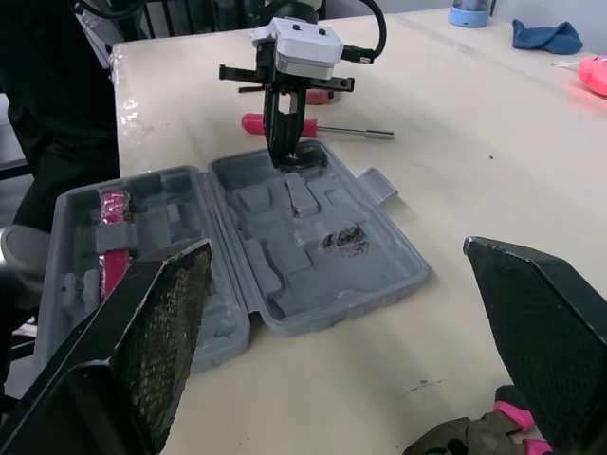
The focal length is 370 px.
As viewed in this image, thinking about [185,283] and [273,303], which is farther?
[273,303]

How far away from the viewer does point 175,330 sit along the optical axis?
0.243 feet

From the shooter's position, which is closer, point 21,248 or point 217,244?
point 217,244

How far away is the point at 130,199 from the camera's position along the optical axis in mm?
329

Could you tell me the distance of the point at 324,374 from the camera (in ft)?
0.724

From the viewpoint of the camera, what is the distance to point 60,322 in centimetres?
23.3

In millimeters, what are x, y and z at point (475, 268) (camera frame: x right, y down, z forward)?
(46, 11, 98)

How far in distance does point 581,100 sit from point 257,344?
547mm

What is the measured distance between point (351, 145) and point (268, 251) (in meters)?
0.178

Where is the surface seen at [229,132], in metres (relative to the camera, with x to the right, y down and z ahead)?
(-0.085, -0.109, 0.432)

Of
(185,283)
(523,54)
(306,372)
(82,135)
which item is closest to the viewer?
(185,283)

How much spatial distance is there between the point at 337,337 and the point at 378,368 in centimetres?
3.2

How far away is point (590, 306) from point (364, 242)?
227mm

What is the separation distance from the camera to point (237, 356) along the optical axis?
22.8 cm

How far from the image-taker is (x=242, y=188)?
340 millimetres

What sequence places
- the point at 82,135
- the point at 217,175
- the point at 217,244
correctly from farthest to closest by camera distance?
the point at 82,135 → the point at 217,175 → the point at 217,244

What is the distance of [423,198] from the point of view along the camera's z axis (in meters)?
0.334

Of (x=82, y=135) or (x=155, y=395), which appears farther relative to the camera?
(x=82, y=135)

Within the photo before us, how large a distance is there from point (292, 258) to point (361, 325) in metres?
0.071

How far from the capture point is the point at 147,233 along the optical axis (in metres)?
0.302

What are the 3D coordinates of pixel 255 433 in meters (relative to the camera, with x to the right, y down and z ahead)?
(-0.025, 0.112, 0.198)

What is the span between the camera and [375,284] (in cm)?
26.1

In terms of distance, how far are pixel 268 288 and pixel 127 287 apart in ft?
0.611
